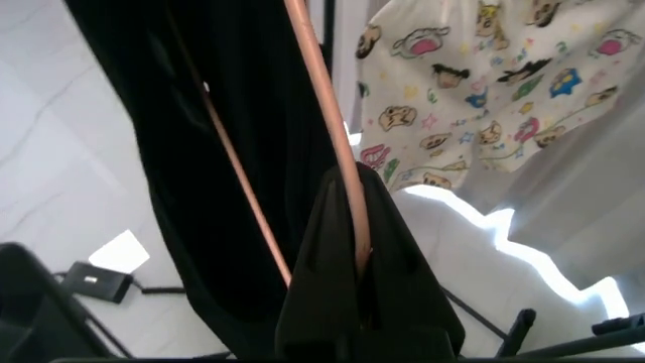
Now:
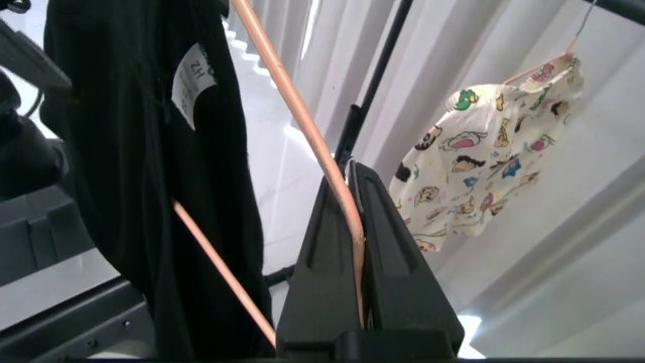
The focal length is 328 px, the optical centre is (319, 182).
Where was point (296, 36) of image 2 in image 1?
out of view
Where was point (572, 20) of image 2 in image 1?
out of view
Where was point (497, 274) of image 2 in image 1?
[526, 164]
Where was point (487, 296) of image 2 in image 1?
[520, 188]
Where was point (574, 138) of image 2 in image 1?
out of view
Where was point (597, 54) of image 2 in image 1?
out of view
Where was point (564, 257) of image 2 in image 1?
[602, 128]
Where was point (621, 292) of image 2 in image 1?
out of view
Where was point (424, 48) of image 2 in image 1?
out of view
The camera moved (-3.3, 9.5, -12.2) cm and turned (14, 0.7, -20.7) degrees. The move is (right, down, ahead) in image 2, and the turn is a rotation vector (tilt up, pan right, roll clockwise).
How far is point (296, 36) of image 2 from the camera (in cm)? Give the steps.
In image 1: out of view, so can't triangulate
Depth ≈ 185.5 cm
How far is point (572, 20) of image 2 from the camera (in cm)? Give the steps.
In image 1: out of view, so can't triangulate
Depth ≈ 76.7 cm
